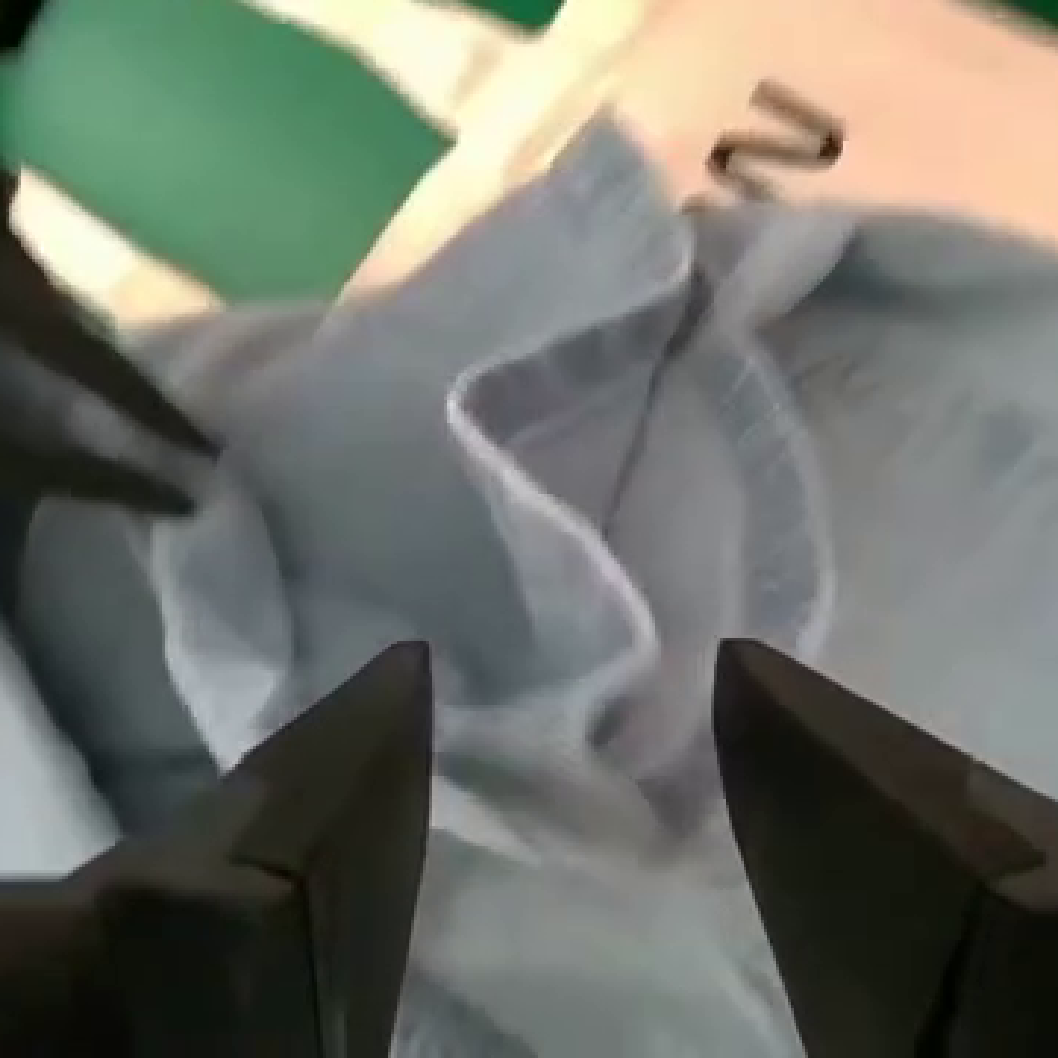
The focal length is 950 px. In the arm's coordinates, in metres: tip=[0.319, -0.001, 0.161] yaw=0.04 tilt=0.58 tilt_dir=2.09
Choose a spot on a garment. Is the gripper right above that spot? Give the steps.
Garment: pixel (562, 636)
Spot straight below the gripper: (686, 686)
Error right in the image ≈ -0.027 m
Error up in the image ≈ 0.012 m
Image right, in the arm's axes = (cos(yaw), sin(yaw)) = (cos(0.04), sin(0.04)) = (0.999, 0.040)
Image up, in the arm's axes = (-sin(yaw), cos(yaw)) = (-0.040, 0.999)
Move = error right × image right + error up × image up = -0.027 × (0.999, 0.040) + 0.012 × (-0.040, 0.999) = (-0.027, 0.011) m
Target = tip + move = (0.319, -0.001) + (-0.027, 0.011) = (0.292, 0.010) m
Distance to move = √((-0.027)² + 0.011²) = 0.029 m
Lined up (within 0.02 m)? 0.029 ≥ 0.02, so no
